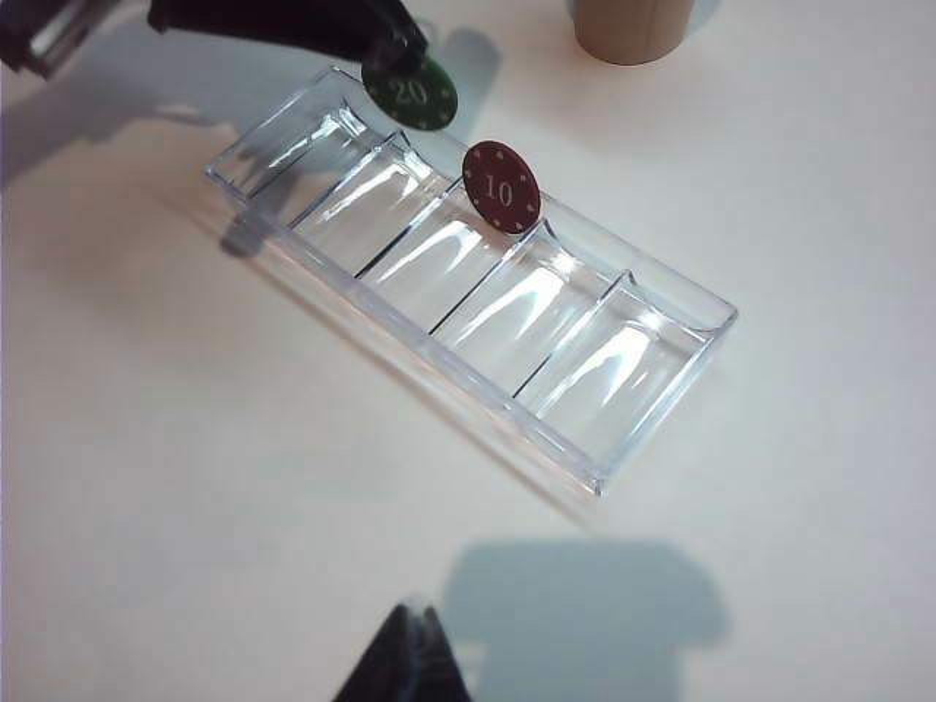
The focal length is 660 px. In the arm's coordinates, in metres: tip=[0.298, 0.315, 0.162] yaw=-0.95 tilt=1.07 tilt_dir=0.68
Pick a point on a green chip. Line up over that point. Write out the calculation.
Green chip: at (420, 98)
Going straight down, the gripper lands at: (490, 672)
Offset right in the picture ≈ -0.024 m
Offset up in the picture ≈ 0.188 m
Picture right, in the arm's axes = (cos(yaw), sin(yaw)) = (cos(-0.95), sin(-0.95)) = (0.582, -0.813)
Picture up, in the arm's axes = (-sin(yaw), cos(yaw)) = (0.813, 0.582)
Move = offset right · picture right + offset up · picture up = -0.024 · (0.582, -0.813) + 0.188 · (0.813, 0.582) = (0.139, 0.129) m
Goal = tip + move = (0.298, 0.315) + (0.139, 0.129) = (0.437, 0.444) m
Distance to move = √(0.139² + 0.129²) = 0.190 m
Lined up before the move (within 0.02 m)? 0.190 ≥ 0.02, so no
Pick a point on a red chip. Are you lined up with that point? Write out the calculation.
Red chip: at (502, 186)
Going straight down, the gripper lands at: (490, 672)
Offset right in the picture ≈ 0.005 m
Offset up in the picture ≈ 0.165 m
Picture right, in the arm's axes = (cos(yaw), sin(yaw)) = (cos(-0.95), sin(-0.95)) = (0.582, -0.813)
Picture up, in the arm's axes = (-sin(yaw), cos(yaw)) = (0.813, 0.582)
Move = offset right · picture right + offset up · picture up = 0.005 · (0.582, -0.813) + 0.165 · (0.813, 0.582) = (0.137, 0.092) m
Goal = tip + move = (0.298, 0.315) + (0.137, 0.092) = (0.435, 0.407) m
Distance to move = √(0.137² + 0.092²) = 0.165 m
Lined up (within 0.02 m)? 0.165 ≥ 0.02, so no
